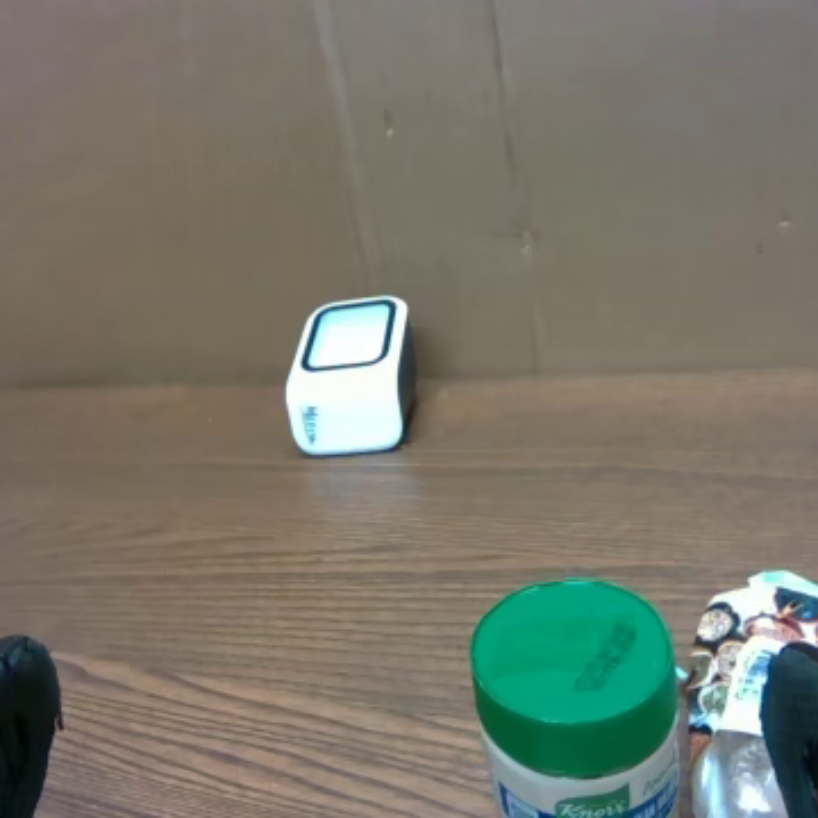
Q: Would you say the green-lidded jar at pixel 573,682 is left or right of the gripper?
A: Confirmed: right.
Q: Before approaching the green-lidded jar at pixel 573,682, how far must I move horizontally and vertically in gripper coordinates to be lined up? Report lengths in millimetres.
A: The gripper should go 48 mm right and 98 mm down.
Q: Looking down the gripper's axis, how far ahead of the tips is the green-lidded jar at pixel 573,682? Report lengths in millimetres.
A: 97 mm from the fingertips.
